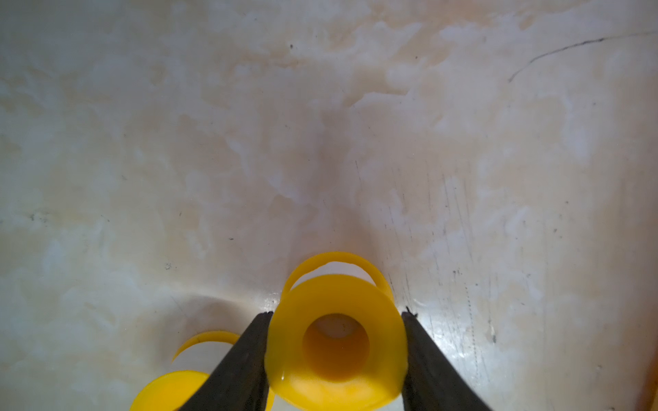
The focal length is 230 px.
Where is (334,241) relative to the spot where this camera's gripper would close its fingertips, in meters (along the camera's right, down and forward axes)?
(0.001, -0.031, 0.013)

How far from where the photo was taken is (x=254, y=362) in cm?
7.4

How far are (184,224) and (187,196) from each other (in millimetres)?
13

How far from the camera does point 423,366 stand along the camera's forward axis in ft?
0.221

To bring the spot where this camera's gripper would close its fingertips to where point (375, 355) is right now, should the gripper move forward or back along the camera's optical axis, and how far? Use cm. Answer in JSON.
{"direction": "back", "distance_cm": 1.8}

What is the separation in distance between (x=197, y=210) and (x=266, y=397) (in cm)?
7.9

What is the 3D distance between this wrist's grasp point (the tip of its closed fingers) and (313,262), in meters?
0.026

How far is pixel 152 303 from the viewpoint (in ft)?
0.379

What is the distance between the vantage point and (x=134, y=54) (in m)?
0.102

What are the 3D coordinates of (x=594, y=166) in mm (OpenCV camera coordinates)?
(115, -12, 100)

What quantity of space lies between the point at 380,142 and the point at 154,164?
10.6cm

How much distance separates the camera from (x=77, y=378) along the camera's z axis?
12.2cm

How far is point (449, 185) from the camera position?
4.06 inches

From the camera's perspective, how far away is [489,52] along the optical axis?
9.6 centimetres

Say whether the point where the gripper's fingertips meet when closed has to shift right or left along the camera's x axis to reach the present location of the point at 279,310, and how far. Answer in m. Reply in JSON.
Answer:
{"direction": "left", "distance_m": 0.018}

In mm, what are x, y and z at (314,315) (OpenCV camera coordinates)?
(-6, 38, 79)

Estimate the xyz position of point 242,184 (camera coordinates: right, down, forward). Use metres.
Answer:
(-0.041, -0.006, 0.107)

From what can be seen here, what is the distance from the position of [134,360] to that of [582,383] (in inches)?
8.84

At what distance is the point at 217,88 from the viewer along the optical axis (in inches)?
4.03

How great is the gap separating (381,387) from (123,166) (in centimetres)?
14.0

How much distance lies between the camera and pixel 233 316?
0.375 feet

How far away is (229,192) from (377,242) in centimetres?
7.2
